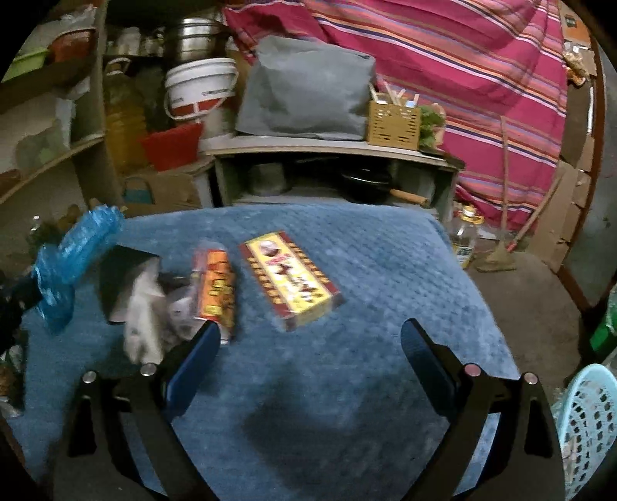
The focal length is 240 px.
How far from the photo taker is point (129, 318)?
11.7 cm

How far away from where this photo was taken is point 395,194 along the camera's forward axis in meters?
0.637

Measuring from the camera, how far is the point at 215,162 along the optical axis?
2.134 ft

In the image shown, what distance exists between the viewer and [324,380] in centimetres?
16.2

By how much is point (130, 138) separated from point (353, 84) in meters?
0.792

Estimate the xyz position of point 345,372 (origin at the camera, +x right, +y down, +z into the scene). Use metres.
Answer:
(0.028, 0.092, 0.167)

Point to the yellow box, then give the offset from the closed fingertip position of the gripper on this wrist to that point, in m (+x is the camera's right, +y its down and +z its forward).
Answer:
[289, 278], offset (-0.020, -0.013, 0.098)

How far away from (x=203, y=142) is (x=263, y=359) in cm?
83.4

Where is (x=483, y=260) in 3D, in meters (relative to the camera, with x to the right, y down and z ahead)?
(0.917, 0.038, 1.011)

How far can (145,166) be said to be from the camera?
0.703 meters

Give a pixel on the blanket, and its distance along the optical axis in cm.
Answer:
(386,251), 28.2 cm

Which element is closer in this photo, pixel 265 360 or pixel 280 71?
pixel 265 360

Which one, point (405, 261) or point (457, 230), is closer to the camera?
point (405, 261)

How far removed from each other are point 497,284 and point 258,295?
3.928 feet

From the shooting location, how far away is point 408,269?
254 mm

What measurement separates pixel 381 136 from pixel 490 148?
0.767 meters

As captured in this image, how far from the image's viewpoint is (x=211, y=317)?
173 mm

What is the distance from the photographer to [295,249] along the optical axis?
0.260m

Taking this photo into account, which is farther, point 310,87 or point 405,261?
point 310,87
